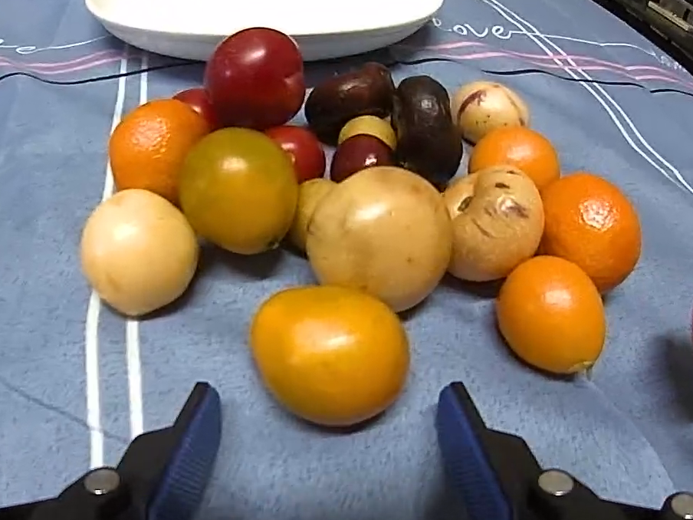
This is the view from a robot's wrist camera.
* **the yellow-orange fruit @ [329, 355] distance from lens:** 10.9 cm
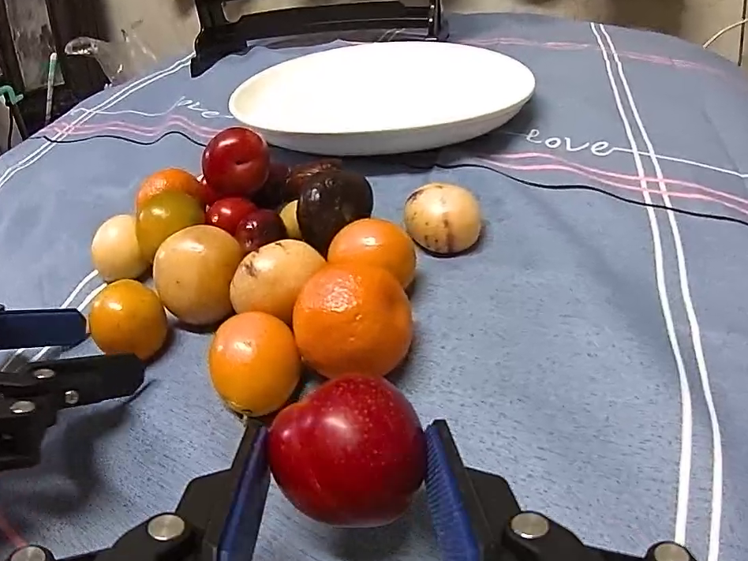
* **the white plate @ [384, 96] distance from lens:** 40.9 cm
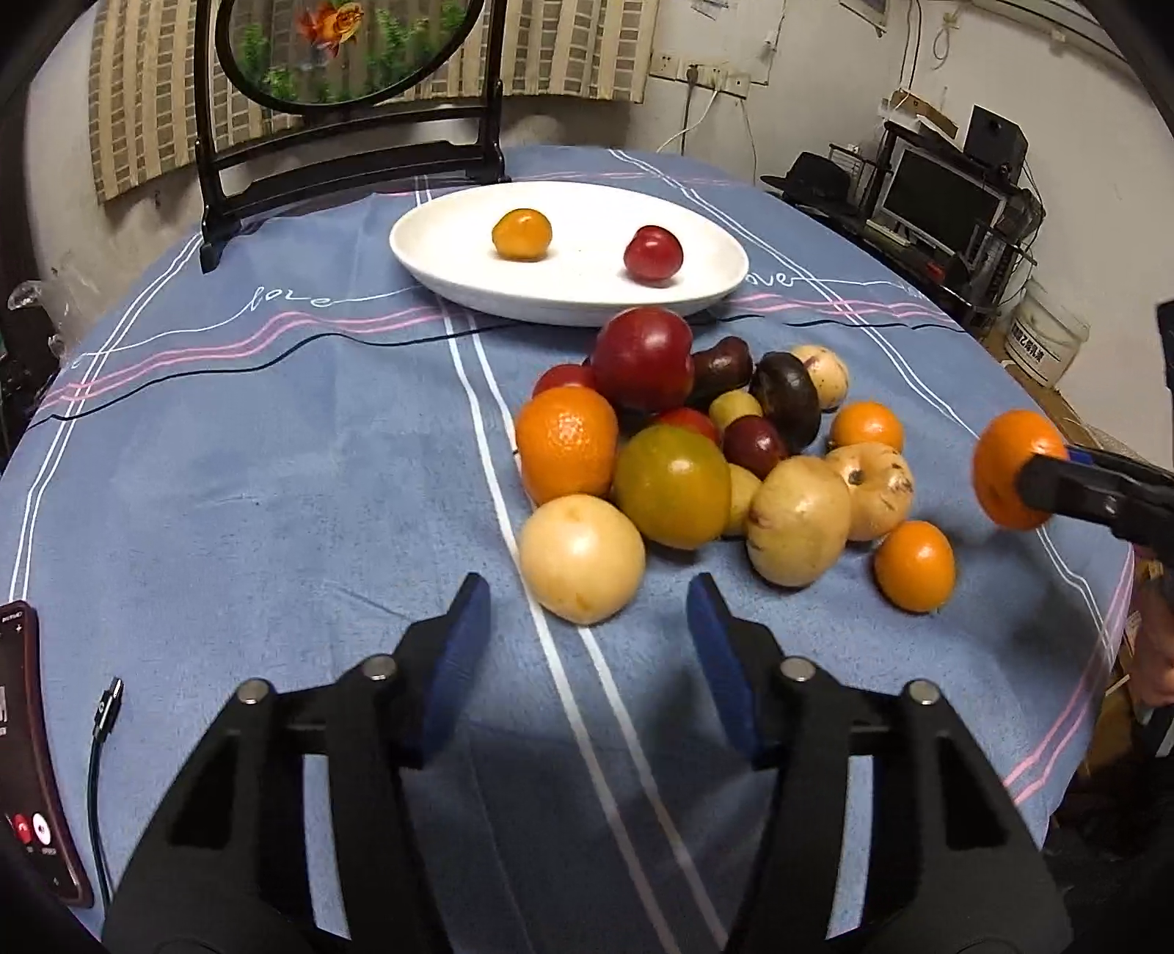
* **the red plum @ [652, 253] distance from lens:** 26.5 cm
